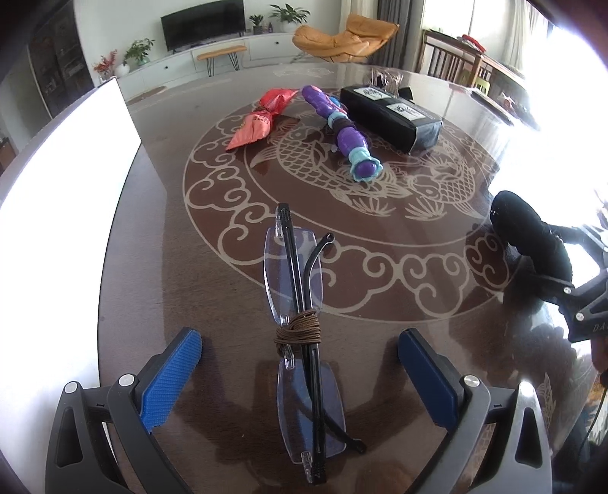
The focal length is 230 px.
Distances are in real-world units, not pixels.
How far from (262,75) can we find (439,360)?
45.9 cm

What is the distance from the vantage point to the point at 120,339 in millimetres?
108

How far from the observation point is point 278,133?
0.200 meters

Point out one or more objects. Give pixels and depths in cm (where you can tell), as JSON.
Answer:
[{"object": "red packet", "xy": [262, 118], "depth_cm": 17.1}, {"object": "dark table", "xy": [133, 266], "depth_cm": 13.2}, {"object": "black box", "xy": [391, 114], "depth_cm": 17.2}, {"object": "bright white strip", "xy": [57, 190]}, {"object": "purple toy", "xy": [342, 129], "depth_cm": 16.5}]

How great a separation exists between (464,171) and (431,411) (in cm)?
22.8

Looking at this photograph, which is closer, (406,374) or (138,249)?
(406,374)

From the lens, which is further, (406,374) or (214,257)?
(214,257)

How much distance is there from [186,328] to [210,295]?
2.6 centimetres

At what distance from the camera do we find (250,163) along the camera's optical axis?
17.7cm

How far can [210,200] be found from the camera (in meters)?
0.158

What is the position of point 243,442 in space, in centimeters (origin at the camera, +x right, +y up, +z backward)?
(-2.7, -8.6, -8.7)

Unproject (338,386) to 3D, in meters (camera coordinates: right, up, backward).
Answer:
(0.019, -0.059, -0.101)

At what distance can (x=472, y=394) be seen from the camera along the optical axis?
5.4 cm

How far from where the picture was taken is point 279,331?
0.095 meters

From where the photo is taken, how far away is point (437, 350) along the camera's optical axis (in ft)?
0.350

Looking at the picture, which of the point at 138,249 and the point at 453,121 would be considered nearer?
the point at 138,249

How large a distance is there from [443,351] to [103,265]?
0.235 meters

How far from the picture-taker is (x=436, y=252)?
0.137 metres
